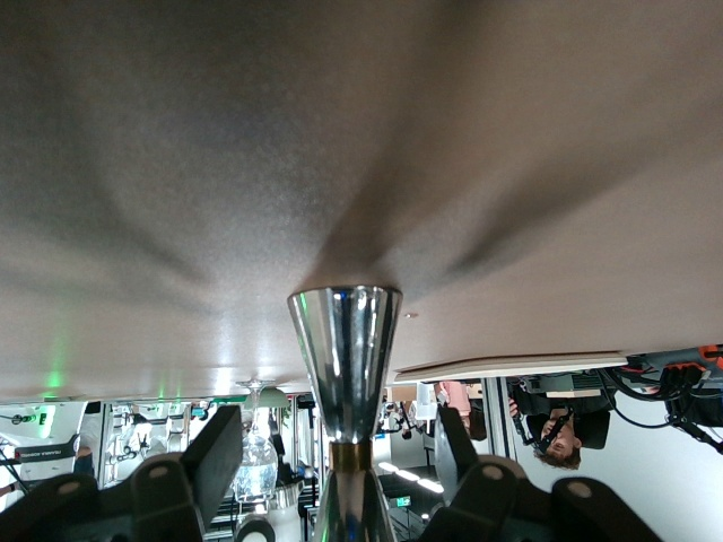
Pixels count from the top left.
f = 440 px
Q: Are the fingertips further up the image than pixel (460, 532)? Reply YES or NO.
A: YES.
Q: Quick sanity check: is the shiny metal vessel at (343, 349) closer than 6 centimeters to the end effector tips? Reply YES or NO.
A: YES.
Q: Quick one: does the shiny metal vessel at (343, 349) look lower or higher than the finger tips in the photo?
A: Higher.
